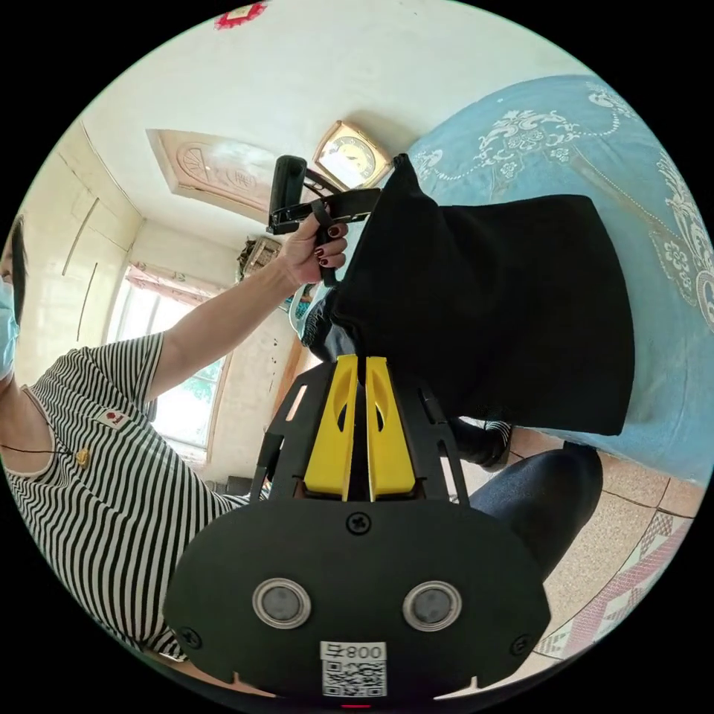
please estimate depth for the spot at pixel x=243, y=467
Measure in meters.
2.97 metres.
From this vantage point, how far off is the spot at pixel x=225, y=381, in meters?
2.68 metres.
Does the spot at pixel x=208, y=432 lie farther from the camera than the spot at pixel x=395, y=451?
Yes.
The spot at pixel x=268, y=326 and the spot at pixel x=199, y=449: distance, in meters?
2.42 metres.
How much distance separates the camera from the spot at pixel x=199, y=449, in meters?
2.74 metres.
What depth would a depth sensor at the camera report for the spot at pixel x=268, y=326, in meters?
2.82 metres.
